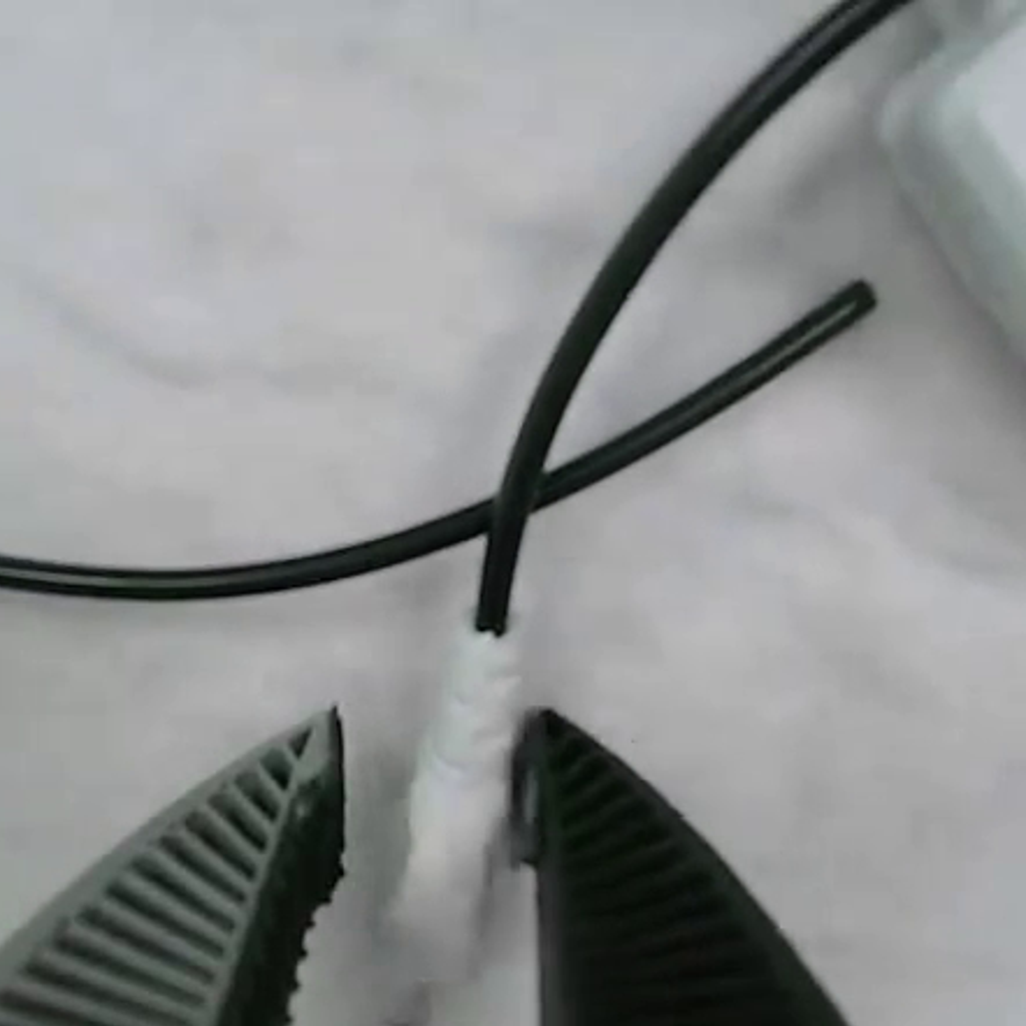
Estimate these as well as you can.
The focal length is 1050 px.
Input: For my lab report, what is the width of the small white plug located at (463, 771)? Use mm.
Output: 11 mm
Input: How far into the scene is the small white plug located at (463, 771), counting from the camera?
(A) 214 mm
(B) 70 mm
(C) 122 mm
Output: (C) 122 mm
